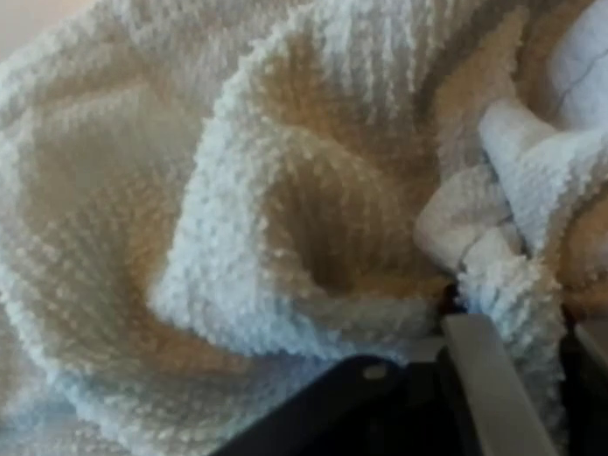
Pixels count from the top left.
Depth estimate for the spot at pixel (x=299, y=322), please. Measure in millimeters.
~132 mm.
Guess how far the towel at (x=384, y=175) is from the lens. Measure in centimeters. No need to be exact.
~14 cm.
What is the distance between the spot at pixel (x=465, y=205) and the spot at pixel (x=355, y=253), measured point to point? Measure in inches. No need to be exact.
~1 in.
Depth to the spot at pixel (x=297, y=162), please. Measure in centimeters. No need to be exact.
~13 cm.
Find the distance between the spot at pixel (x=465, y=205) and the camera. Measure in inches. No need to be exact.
~5 in.
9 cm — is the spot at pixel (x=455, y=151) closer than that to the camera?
No.
